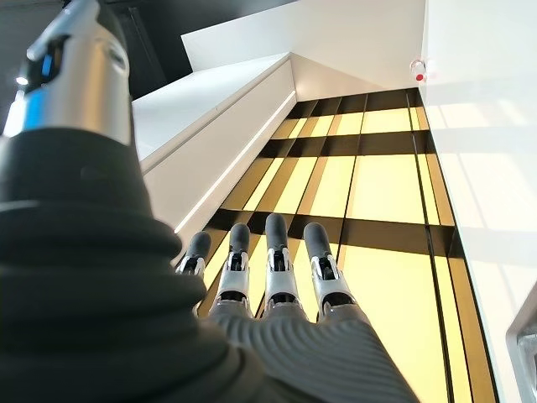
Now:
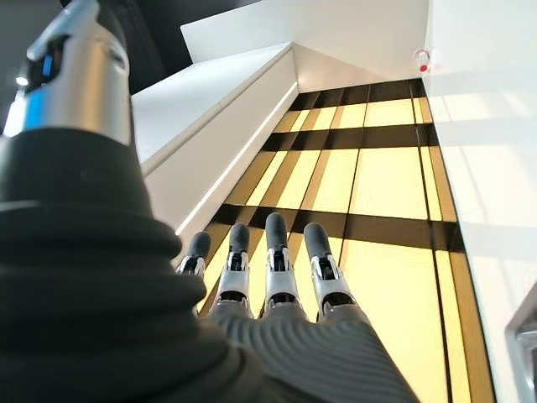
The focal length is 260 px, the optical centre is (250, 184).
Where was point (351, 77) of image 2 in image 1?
[348, 87]
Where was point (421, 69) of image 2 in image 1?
[417, 78]
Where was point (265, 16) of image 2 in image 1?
[264, 26]
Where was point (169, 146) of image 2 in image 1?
[166, 148]
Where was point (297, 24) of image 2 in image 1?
[295, 35]
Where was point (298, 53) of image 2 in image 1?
[296, 62]
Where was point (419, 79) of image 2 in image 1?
[416, 88]
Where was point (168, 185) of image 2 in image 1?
[163, 187]
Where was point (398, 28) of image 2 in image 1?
[395, 39]
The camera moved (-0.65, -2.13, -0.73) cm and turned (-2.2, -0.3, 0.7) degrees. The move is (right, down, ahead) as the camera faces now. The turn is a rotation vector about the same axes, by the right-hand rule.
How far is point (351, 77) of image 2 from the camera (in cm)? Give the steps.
In image 1: (348, 87)
Lens distortion: small
Corrected for the turn = (348, 87) rotated by (2.2, 0.3, -0.7) degrees = (350, 74)
Parallax in y = 74 − 77 = -3 px, too small to triangulate
Estimated depth ≈ 158.7 cm
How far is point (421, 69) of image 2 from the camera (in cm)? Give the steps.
In image 1: (417, 78)
Lens distortion: small
Corrected for the turn = (417, 78) rotated by (2.2, 0.3, -0.7) degrees = (420, 64)
Parallax in y = 64 − 69 = -5 px, too small to triangulate
Estimated depth ≈ 137.9 cm
